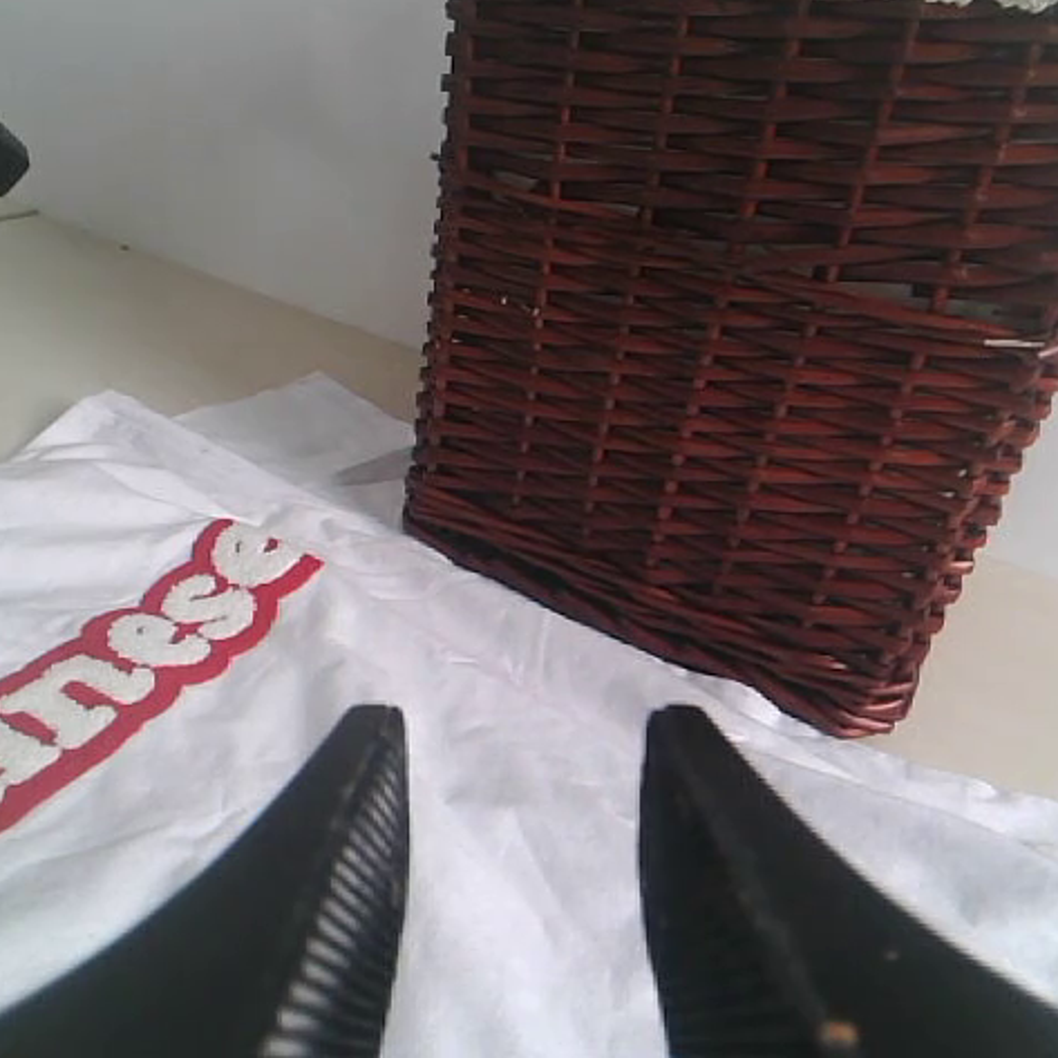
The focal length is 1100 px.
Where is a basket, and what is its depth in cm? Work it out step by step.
Pixel: (781, 242)
Endpoints: (449, 135), (1052, 396)
Size in the image = √((1052 − 449)² + (396 − 135)²) = 657 px
True size ≈ 26.7 cm
Distance = focal length × true size / size in the image = 1100 × 26.7 / 657 = 44.7 cm
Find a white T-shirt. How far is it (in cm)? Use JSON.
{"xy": [86, 645], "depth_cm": 45.0}
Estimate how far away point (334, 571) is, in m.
0.518
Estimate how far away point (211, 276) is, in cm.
88.1
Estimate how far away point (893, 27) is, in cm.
38.4
